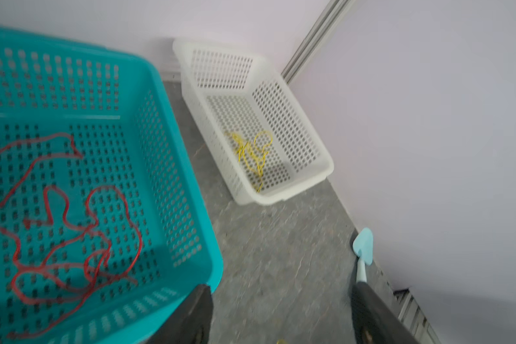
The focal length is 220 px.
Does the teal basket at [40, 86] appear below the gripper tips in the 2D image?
no
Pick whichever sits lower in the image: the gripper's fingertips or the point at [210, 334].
the point at [210, 334]
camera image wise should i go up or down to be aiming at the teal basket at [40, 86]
up
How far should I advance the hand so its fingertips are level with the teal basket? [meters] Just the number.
0.261
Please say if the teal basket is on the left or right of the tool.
left
